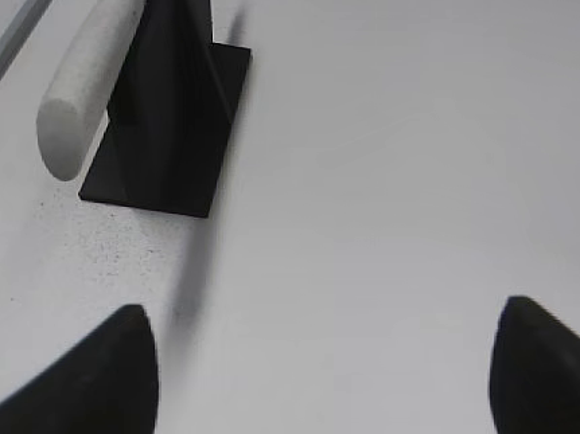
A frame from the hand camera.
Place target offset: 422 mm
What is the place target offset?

The place target offset is 422 mm.

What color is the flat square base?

The flat square base is black.

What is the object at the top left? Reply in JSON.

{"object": "a rounded white bar in front of a stand with a flat base"}

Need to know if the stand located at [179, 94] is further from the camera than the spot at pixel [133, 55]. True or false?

True

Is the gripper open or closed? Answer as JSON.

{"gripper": "open"}

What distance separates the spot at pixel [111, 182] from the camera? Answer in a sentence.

The spot at pixel [111, 182] has a depth from the camera of 16.3 in.

